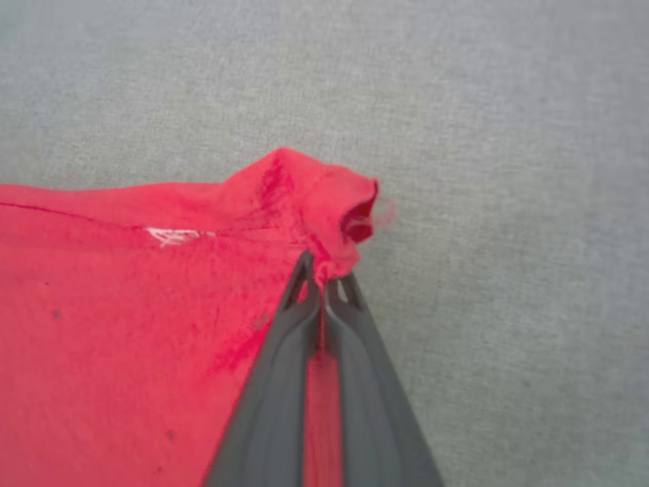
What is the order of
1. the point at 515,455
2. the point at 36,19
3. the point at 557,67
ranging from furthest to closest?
the point at 36,19 > the point at 557,67 > the point at 515,455

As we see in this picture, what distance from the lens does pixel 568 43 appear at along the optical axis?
0.640 feet

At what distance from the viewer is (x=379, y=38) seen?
0.210 metres

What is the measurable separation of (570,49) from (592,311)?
0.154 meters

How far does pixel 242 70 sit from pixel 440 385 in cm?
21.7

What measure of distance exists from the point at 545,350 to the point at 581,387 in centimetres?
2.1

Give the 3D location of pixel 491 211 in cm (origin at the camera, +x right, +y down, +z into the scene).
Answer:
(8.5, -1.6, 17.0)

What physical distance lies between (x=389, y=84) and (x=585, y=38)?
0.123 meters

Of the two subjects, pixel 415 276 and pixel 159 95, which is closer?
pixel 415 276

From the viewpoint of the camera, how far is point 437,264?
166mm

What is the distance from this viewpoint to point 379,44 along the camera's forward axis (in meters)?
0.209

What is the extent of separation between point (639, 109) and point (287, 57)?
8.12 inches

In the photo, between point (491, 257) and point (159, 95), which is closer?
point (491, 257)

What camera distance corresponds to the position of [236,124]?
0.203m

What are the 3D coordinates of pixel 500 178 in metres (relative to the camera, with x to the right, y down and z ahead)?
(0.092, -0.034, 0.174)

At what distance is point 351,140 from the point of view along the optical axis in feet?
0.624

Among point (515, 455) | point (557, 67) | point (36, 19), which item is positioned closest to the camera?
point (515, 455)

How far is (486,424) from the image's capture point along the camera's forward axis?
148 millimetres

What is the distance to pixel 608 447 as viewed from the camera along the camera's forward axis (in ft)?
0.464

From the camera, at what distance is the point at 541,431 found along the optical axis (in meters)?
0.145

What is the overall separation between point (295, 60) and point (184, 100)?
0.076 m

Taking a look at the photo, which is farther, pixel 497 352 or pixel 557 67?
pixel 557 67

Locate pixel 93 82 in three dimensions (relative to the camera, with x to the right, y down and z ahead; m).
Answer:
(-0.164, -0.114, 0.228)
